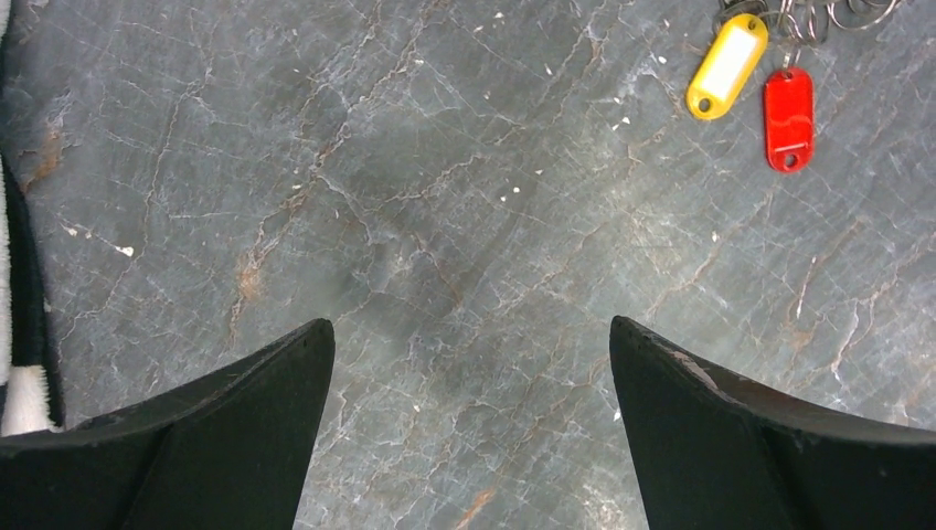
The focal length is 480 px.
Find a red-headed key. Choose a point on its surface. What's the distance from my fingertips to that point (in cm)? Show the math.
Where the fingertips would meet: pixel (469, 326), depth ≈ 14.9 cm
Red-headed key: pixel (788, 91), depth ≈ 22.2 cm
Ahead = object depth − fingertip depth = 22.2 − 14.9 = 7.3 cm
Right of the fingertips ≈ 14.9 cm
Down from the fingertips ≈ -10.1 cm
Straight-line distance = √(ahead² + right² + down²) = √(7.3² + 14.9² + (-10.1)²) = 19.4 cm
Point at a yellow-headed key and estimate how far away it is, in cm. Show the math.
Position in the image: (738, 44)
Edges: (707, 55), (746, 78)
Span in the image = √((746 − 707)² + (78 − 55)²) = 45 px
Actual span ≈ 2.1 cm
Depth = focal length × actual span / span in the image = 480 × 2.1 / 45 = 22.4 cm
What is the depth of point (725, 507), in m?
0.08
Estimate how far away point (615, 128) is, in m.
0.22
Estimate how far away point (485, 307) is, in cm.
23.8
